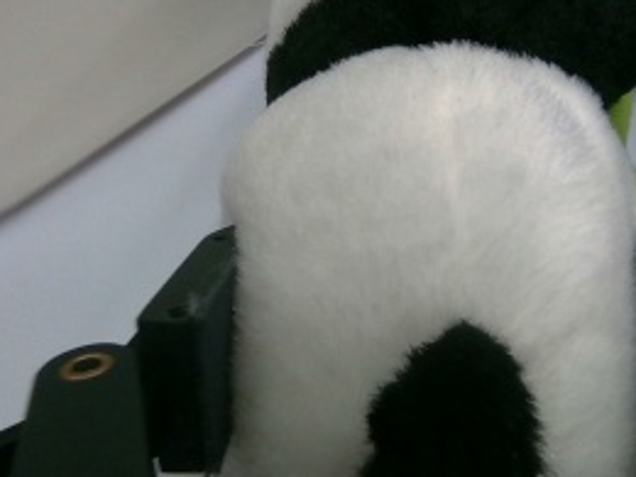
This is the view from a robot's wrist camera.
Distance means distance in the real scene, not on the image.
From the spot at pixel 534,218 to the spot at pixel 541,96 it is 2.2 cm.
How much farther the spot at pixel 18,50 is than the spot at pixel 182,358 from the camera: 14.8 cm.
The spot at pixel 429,387 has a depth from the camera of 7.6 cm.
The camera sees the spot at pixel 534,218 at a depth of 7.8 cm.
In the real scene, the spot at pixel 18,50 and the spot at pixel 370,377 are separated by 21.2 cm, point to point.
The spot at pixel 541,96 lies at roughly 8.3 cm from the camera.
